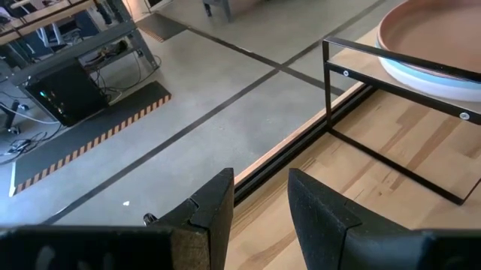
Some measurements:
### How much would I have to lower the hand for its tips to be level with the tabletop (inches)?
approximately 10 inches

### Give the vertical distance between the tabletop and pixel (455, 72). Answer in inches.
approximately 7 inches

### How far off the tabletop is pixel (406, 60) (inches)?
approximately 7 inches

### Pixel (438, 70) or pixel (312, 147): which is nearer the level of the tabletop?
pixel (312, 147)

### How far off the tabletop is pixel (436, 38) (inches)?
approximately 6 inches

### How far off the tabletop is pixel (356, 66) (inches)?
approximately 6 inches

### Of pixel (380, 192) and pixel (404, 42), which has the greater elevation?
pixel (404, 42)

